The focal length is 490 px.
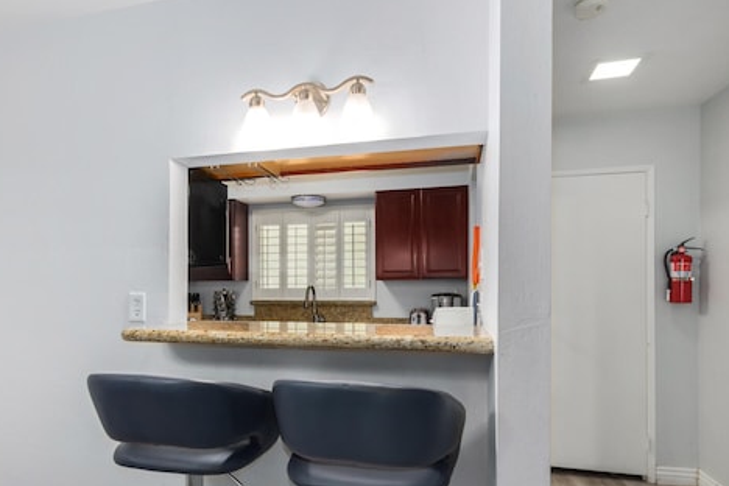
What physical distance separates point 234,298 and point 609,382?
8.53ft

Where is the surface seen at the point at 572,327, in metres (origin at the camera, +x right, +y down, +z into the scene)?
(1.39, 0.57, 3.39)

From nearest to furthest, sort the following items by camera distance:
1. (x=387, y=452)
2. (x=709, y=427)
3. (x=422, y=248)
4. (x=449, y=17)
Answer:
(x=387, y=452) → (x=449, y=17) → (x=422, y=248) → (x=709, y=427)

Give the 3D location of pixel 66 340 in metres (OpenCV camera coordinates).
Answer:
(-1.28, 0.42, 1.98)

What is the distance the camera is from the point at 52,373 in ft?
6.53

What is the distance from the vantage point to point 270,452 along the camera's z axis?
1.77 meters

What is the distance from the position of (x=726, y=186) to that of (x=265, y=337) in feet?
9.42

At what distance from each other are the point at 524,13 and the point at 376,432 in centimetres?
112

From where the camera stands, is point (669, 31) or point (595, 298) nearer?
point (669, 31)

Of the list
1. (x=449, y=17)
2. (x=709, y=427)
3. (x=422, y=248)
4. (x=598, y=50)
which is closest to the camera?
(x=449, y=17)

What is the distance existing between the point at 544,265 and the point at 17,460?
7.53ft

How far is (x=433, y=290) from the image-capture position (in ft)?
6.71

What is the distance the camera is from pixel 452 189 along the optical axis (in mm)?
1964

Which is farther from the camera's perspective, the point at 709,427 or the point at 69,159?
the point at 709,427

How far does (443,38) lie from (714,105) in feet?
7.64

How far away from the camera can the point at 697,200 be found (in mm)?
3296

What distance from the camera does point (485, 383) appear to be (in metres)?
1.64

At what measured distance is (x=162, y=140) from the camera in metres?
1.93

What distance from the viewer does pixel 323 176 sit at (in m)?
2.05

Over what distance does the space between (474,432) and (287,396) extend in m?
0.72

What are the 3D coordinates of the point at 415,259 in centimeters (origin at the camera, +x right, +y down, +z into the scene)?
(21, 7, 206)

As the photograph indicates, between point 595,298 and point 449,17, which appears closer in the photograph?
point 449,17

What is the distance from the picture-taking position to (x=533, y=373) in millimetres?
1249
